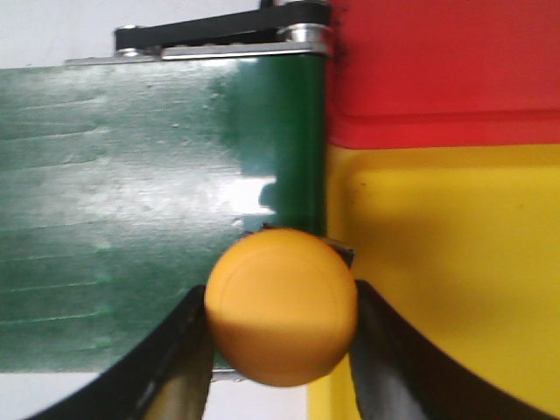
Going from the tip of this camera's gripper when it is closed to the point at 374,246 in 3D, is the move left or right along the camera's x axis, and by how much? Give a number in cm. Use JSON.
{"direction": "right", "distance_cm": 5.9}

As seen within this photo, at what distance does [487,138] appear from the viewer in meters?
0.244

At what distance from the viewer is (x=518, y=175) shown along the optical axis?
27.1cm

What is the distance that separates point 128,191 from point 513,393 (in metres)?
0.259

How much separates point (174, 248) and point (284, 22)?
122 millimetres

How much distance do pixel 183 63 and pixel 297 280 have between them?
14.7cm

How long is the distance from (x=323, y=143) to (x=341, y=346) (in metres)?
0.128

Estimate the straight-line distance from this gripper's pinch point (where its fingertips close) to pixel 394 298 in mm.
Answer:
176

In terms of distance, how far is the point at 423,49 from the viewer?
27.7 cm

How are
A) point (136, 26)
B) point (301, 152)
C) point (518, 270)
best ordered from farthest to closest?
point (518, 270) > point (136, 26) > point (301, 152)

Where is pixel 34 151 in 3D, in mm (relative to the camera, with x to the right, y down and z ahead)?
(-119, -23, 212)

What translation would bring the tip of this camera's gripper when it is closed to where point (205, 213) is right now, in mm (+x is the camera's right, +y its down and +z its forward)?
(-38, -25, 92)

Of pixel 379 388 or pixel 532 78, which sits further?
pixel 532 78

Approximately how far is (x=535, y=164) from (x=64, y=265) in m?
0.275

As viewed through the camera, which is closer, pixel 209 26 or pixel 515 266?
pixel 209 26

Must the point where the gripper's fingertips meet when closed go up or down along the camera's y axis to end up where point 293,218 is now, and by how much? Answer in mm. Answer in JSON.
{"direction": "up", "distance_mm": 23}

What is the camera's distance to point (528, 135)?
0.242 meters

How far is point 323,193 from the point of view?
21.1cm

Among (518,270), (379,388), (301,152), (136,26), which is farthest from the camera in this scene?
(518,270)

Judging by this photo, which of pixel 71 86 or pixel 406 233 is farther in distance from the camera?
pixel 406 233

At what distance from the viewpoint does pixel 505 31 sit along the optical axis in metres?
0.275

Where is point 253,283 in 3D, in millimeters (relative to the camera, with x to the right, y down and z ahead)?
(-5, 19, 99)

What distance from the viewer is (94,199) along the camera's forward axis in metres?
0.211

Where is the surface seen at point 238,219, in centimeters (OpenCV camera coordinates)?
(-1.9, 0.9, 20.8)

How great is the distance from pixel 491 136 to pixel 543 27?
93 millimetres

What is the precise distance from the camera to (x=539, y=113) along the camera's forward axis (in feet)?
0.833

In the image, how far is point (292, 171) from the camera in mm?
207
